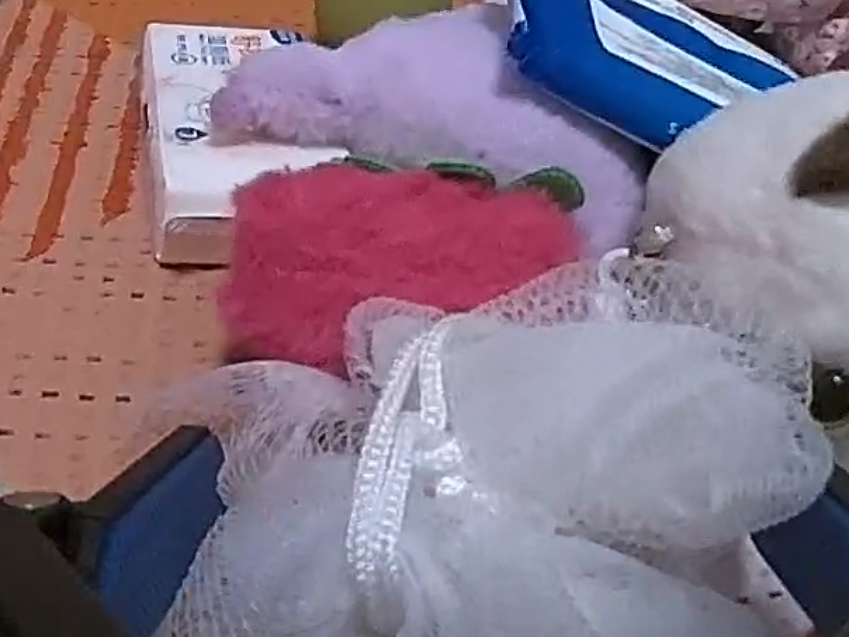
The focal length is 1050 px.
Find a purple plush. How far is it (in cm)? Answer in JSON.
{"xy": [437, 108], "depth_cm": 21.5}
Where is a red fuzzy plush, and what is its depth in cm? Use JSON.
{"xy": [395, 249], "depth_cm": 15.7}
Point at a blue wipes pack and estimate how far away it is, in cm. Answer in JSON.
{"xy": [634, 38], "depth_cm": 23.4}
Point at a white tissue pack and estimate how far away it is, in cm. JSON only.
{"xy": [198, 137], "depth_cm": 21.5}
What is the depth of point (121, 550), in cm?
10.1
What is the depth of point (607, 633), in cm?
10.8
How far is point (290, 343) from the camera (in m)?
0.150
